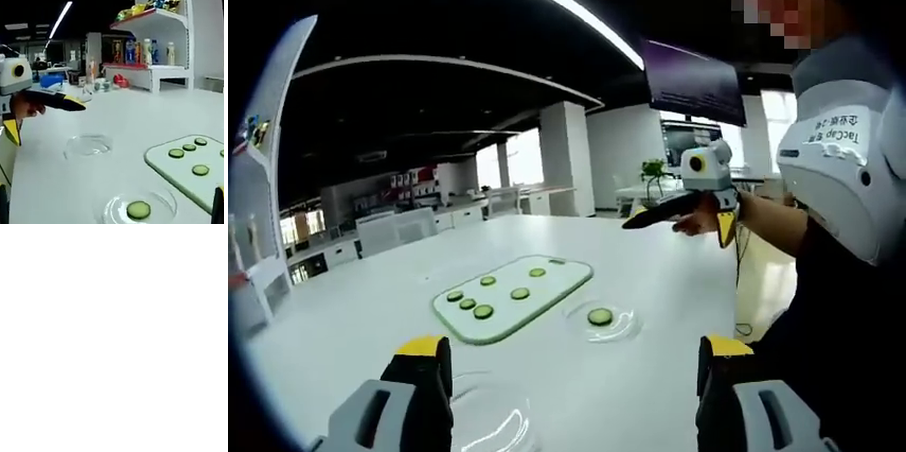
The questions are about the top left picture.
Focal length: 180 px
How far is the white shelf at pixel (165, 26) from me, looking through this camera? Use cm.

125.0

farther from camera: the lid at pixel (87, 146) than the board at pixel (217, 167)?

yes

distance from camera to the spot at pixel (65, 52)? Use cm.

648.1

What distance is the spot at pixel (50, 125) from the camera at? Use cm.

55.2

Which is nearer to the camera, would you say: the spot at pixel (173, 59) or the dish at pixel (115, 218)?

dish at pixel (115, 218)

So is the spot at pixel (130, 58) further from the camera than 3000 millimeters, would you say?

no

